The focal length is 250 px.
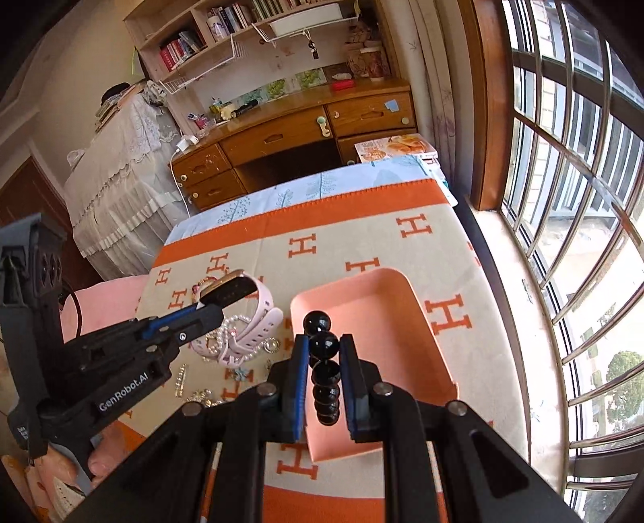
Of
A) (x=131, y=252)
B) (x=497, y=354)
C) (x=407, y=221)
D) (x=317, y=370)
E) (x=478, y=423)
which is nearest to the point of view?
(x=478, y=423)

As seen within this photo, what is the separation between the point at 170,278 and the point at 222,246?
148 millimetres

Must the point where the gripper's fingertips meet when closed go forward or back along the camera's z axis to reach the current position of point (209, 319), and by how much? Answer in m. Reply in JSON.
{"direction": "forward", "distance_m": 0.032}

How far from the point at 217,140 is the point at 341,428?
1.143m

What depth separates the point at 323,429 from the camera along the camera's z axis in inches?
8.14

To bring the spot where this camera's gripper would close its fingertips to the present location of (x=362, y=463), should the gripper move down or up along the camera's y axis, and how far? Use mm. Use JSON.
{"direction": "down", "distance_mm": 143}

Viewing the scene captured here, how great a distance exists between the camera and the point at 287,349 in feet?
0.942

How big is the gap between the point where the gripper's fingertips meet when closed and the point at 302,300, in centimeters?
15.0

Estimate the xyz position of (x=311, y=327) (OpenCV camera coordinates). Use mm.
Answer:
(-6, 26, 126)

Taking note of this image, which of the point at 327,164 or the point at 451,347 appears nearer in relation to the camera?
the point at 451,347

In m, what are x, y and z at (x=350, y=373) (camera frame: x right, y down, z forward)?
(0.010, 0.035, 0.084)

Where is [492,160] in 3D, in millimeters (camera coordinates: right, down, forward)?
(548, -379, 591)

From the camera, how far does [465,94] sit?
0.533 meters

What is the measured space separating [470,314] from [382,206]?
0.226 m

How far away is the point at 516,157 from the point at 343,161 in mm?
696

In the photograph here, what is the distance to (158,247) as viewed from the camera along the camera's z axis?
134.7cm

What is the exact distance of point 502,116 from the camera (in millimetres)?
461

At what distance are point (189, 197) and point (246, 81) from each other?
0.780 metres

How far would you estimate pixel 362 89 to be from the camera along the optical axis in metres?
0.746

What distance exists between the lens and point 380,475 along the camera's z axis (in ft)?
0.565

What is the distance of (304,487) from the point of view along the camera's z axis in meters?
0.182

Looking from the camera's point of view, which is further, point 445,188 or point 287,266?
point 445,188

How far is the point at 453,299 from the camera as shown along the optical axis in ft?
0.845

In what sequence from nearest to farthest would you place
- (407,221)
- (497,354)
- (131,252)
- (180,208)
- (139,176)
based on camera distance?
(497,354) → (407,221) → (139,176) → (180,208) → (131,252)

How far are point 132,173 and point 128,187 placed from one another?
0.286ft

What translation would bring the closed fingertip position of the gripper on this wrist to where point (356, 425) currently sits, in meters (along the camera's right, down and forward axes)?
(0.009, 0.008, -0.065)

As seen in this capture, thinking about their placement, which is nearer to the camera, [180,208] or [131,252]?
[180,208]
